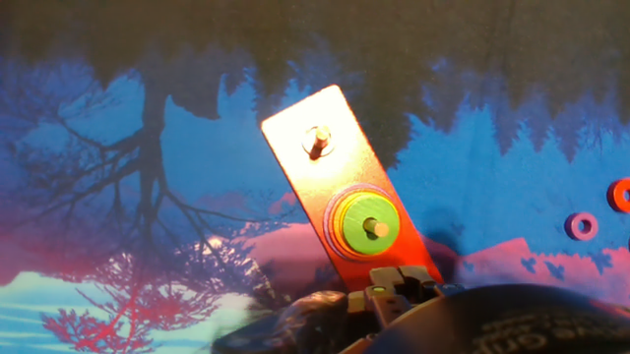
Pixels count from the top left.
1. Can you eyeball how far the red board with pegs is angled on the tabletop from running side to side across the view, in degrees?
62
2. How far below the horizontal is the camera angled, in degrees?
87
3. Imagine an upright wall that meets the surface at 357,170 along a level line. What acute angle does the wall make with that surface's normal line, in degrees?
6
